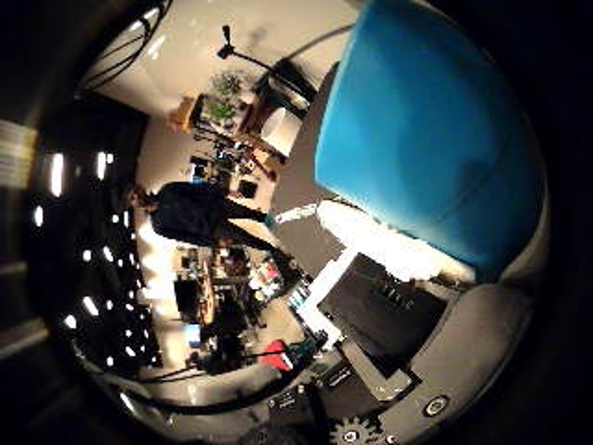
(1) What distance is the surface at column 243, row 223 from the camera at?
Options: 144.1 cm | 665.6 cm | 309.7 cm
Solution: 309.7 cm
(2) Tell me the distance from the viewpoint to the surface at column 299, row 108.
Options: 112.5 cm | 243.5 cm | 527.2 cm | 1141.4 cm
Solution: 112.5 cm
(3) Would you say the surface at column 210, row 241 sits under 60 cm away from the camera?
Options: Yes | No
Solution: No
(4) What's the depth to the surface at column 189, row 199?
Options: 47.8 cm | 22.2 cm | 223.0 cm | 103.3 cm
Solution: 103.3 cm
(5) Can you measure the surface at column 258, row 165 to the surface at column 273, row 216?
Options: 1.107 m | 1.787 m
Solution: 1.787 m
